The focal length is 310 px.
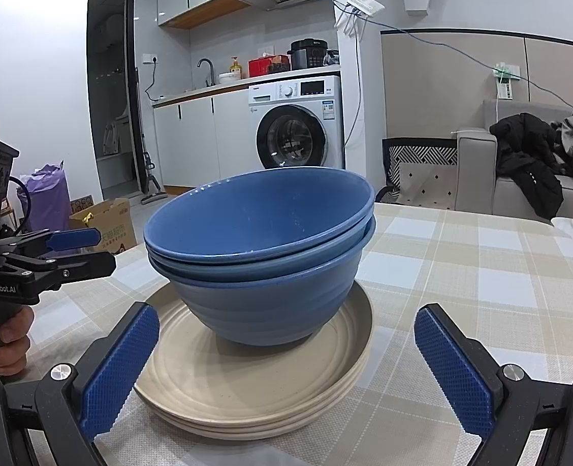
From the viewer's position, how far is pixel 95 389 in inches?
2.47

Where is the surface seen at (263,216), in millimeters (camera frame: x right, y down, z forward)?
(-22, -17, 311)

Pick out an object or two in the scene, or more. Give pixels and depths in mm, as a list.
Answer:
- plates [257, 381]: 220 mm

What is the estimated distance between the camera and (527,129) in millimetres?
1192

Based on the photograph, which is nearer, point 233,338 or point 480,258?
point 233,338

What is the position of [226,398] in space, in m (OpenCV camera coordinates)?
(-0.044, 0.123, 0.205)

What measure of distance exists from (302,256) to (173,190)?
314.0cm

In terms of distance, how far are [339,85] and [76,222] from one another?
5.688 ft

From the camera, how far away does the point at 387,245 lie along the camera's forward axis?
0.480 meters

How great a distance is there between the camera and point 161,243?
0.217m

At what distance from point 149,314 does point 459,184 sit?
1615 millimetres

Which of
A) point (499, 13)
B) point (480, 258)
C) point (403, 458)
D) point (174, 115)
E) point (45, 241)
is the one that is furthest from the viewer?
point (174, 115)

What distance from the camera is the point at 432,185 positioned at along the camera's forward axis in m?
2.205

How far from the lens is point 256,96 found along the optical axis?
6.733ft

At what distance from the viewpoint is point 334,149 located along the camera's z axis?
1.904m

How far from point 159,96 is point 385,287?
329.7cm

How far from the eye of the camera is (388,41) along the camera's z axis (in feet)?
6.506

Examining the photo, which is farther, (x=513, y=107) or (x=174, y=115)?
(x=174, y=115)
